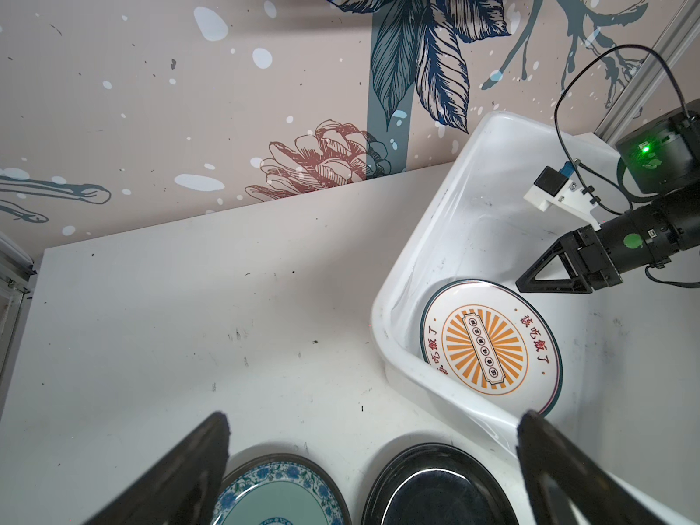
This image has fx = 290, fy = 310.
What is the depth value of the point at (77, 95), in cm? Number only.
35.2

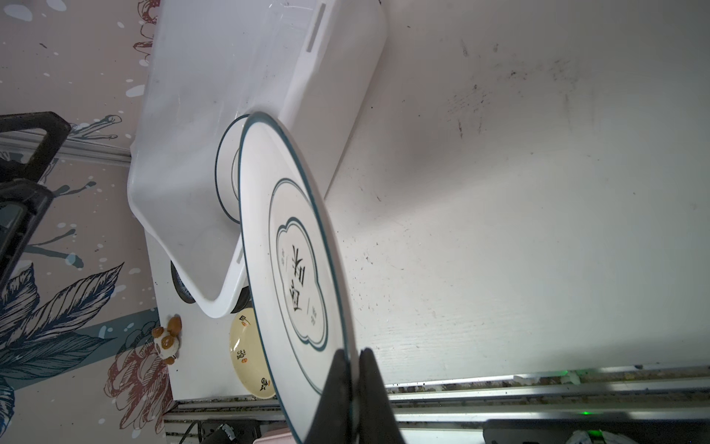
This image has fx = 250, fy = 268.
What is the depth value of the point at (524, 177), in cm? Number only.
25.9

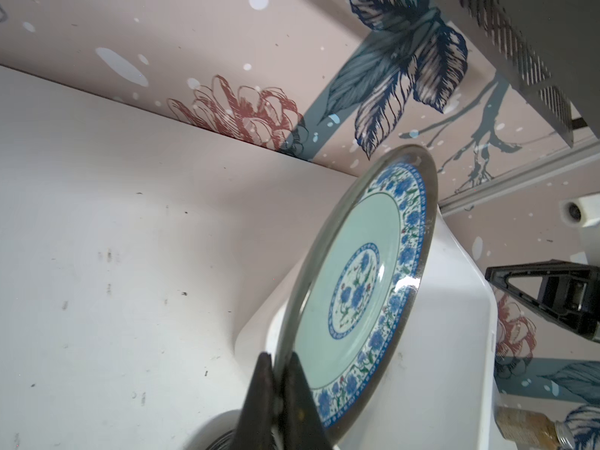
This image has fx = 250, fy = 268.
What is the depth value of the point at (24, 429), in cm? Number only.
20.5

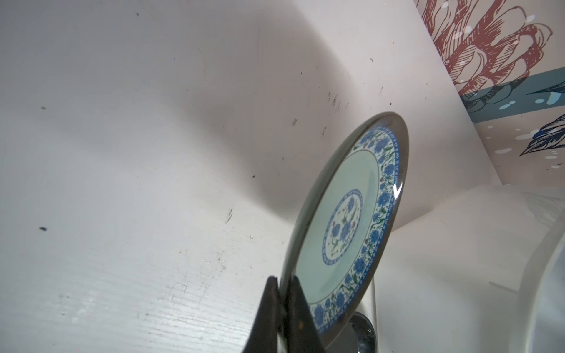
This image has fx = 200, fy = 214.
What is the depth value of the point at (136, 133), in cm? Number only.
14.2

